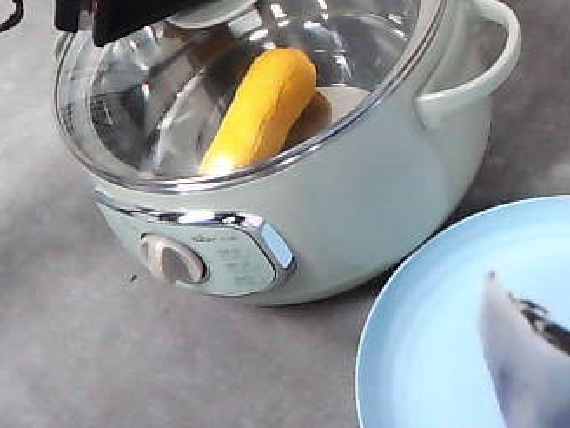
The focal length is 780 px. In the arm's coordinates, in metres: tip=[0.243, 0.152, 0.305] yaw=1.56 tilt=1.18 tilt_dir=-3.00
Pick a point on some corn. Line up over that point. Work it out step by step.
Corn: at (259, 112)
Spot straight below the gripper: below the image
Gap right in the image ≈ -0.041 m
Gap up in the image ≈ 0.266 m
Image right, in the arm's axes = (cos(yaw), sin(yaw)) = (cos(1.56), sin(1.56)) = (0.011, 1.000)
Image up, in the arm's axes = (-sin(yaw), cos(yaw)) = (-1.000, 0.011)
Move = gap right * image right + gap up * image up = -0.041 * (0.011, 1.000) + 0.266 * (-1.000, 0.011) = (-0.266, -0.038) m
Goal = tip + move = (0.243, 0.152) + (-0.266, -0.038) = (-0.023, 0.114) m
Length of the move = sqrt((-0.266)^2 + (-0.038)^2) = 0.269 m
Lined up before moving (within 0.02 m)? 0.269 >= 0.02, so no
